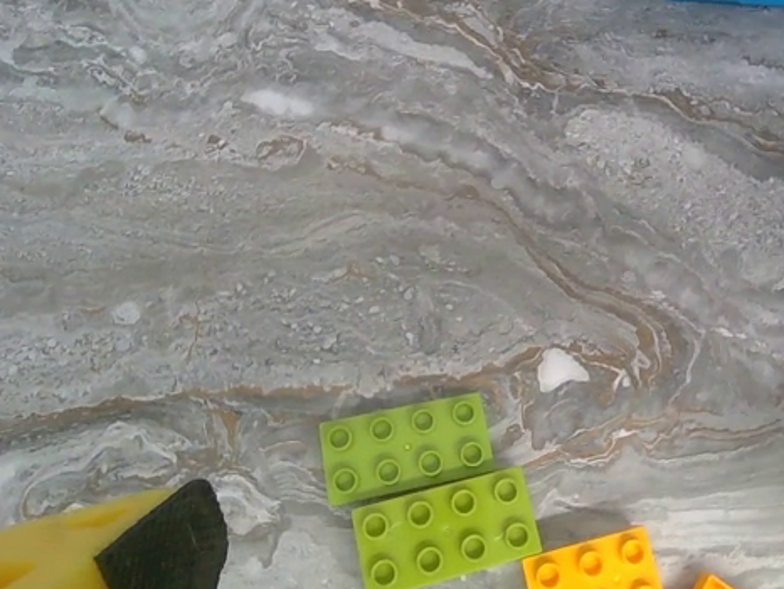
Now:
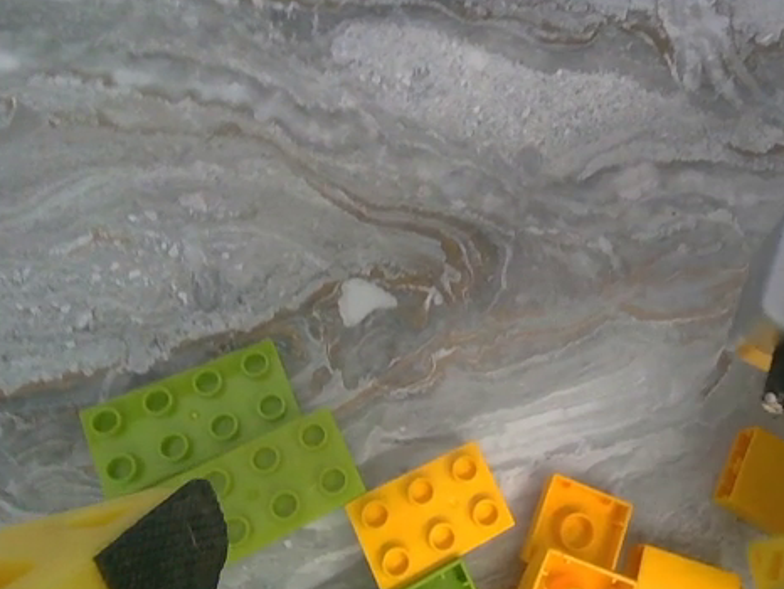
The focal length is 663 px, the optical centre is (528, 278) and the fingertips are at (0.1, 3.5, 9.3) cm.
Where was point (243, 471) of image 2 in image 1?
[443, 508]
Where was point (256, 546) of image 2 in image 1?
[443, 576]
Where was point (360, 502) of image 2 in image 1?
[537, 560]
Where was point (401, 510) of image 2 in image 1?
[571, 577]
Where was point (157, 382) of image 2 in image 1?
[380, 410]
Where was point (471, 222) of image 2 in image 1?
[667, 314]
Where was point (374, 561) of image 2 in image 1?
out of view
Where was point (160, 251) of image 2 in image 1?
[397, 293]
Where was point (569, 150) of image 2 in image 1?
[769, 259]
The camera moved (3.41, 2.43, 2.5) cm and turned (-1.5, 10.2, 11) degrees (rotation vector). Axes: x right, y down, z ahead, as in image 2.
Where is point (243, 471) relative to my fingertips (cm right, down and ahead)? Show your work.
In image 1: (443, 508)
Lens distortion: small
Without the rotation = (443, 508) rotated by (1.5, -10.2, -11) degrees = (367, 520)
Parallax in x = 367 - 243 = 124 px
Pixels from centre = 367 - 528 = -161 px
Depth = (focal length * move right - pixels from centre * move ahead) / parallax = (663 * 3.41 - (-161) * 2.5) / 124 = (2260.83 - (-402.5)) / 124 = 2663.33 / 124 = 21.5 cm
Right of the camera = (x - centre x) * depth / focal length = (243 - 528) * 21.5 / 663 = -9.2 cm
Down from the camera = (y - centre y) * depth / focal length = (471 - 278) * 21.5 / 663 = 6.3 cm
From the fingertips = (right, down, depth) - fingertips = (-9.2, 6.3, 21.5) - (0.1, 3.5, 9.3) = (-9.3, 2.8, 12.2) cm
Between the fingers? no
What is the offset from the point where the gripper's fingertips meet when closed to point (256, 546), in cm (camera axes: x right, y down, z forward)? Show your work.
In image 1: (443, 576)
Lens distortion: small
Without the rotation = (443, 576) rotated by (1.5, -10.2, -11) degrees = (381, 587)
Parallax in x = 381 - 256 = 125 px
Pixels from centre = 381 - 528 = -147 px
Depth = (focal length * move right - pixels from centre * move ahead) / parallax = (663 * 3.41 - (-147) * 2.5) / 125 = (2260.83 - (-367.5)) / 125 = 2628.33 / 125 = 21.0 cm
Right of the camera = (x - centre x) * depth / focal length = (256 - 528) * 21.0 / 663 = -8.6 cm
Down from the camera = (y - centre y) * depth / focal length = (546 - 278) * 21.0 / 663 = 8.5 cm
From the fingertips = (right, down, depth) - fingertips = (-8.6, 8.5, 21.0) - (0.1, 3.5, 9.3) = (-8.7, 5.0, 11.7) cm
Between the fingers? no
